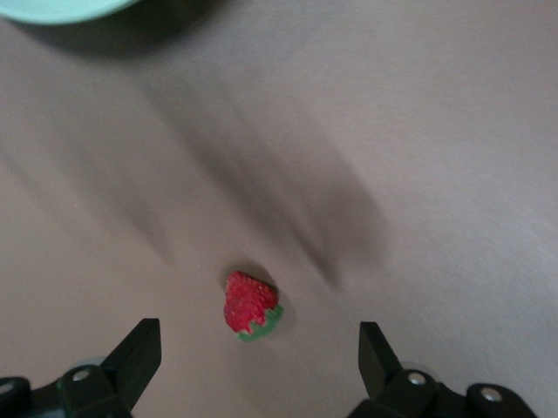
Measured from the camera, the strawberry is 176mm away.
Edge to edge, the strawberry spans 31mm.
